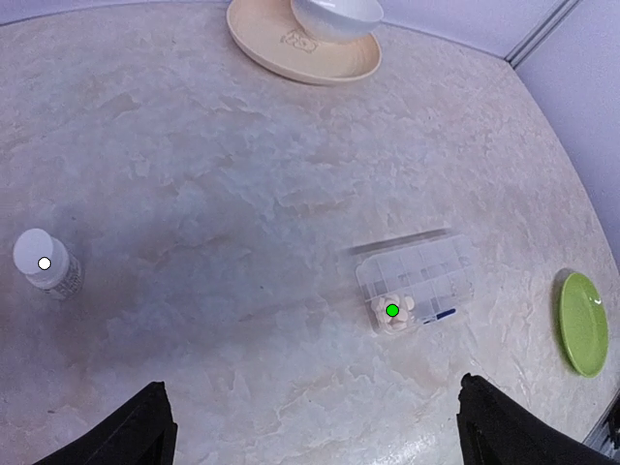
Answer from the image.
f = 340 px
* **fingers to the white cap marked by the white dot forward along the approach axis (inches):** 2.7
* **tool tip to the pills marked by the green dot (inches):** 7.8
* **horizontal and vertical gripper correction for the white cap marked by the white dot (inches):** left: 6.0, up: 0.2
